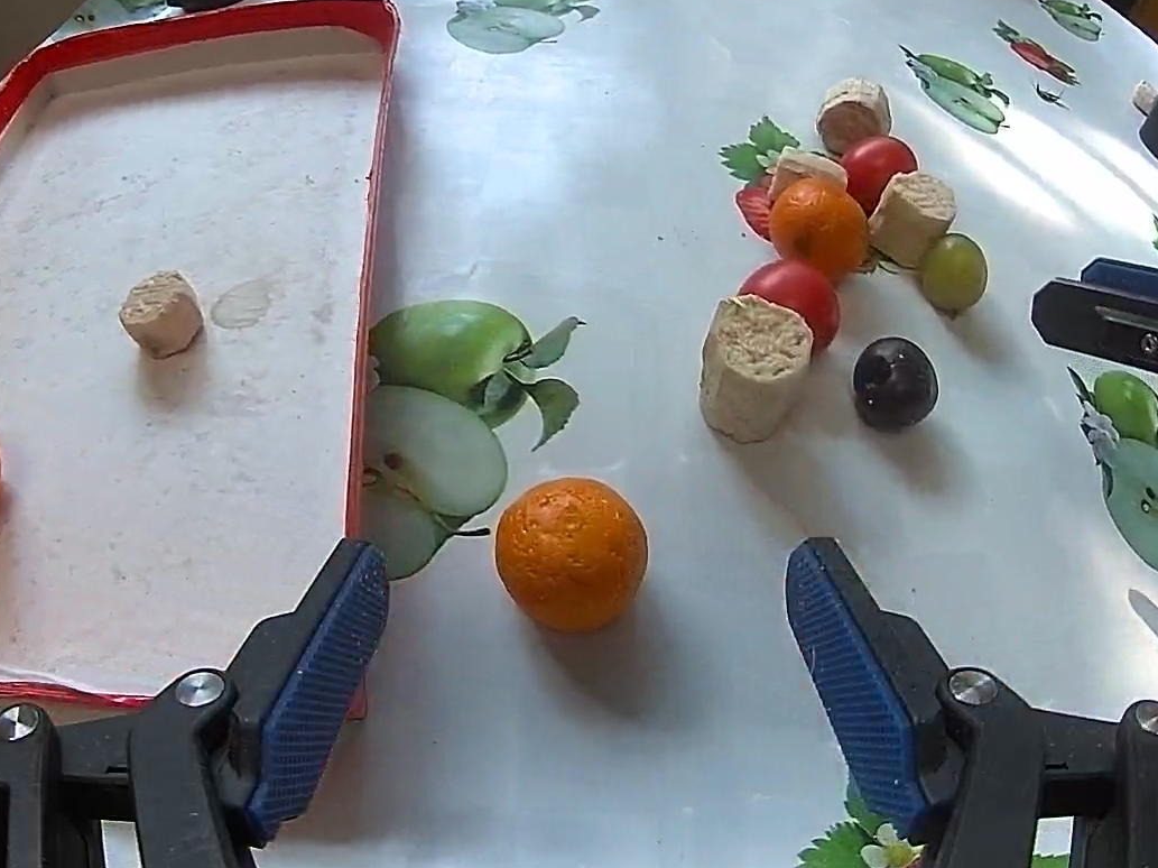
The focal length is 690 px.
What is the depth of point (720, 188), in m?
0.264
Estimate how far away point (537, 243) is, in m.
0.236
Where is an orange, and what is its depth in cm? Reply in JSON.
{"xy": [566, 539], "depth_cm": 14.4}
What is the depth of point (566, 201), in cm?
25.0
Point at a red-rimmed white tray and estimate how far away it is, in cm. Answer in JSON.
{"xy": [174, 504], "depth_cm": 16.2}
